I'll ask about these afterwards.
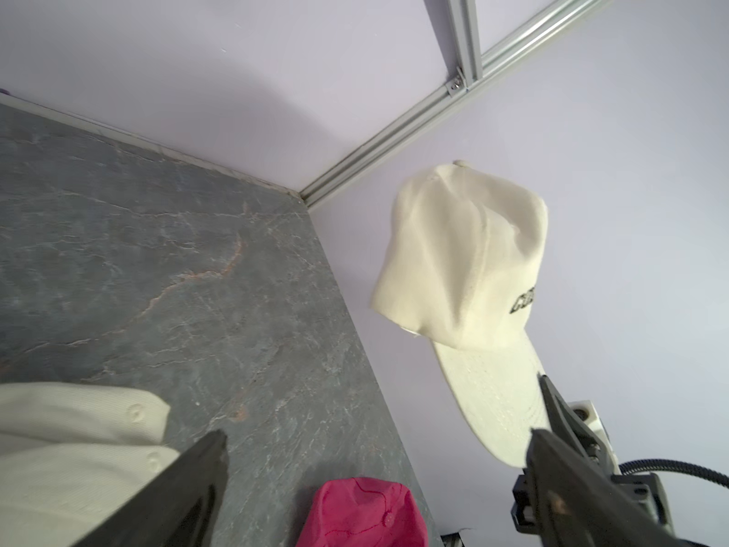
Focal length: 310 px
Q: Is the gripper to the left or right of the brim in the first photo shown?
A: left
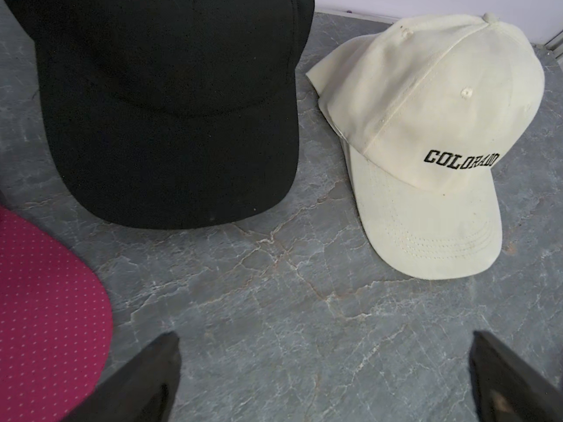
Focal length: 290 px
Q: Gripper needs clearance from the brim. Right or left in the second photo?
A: left
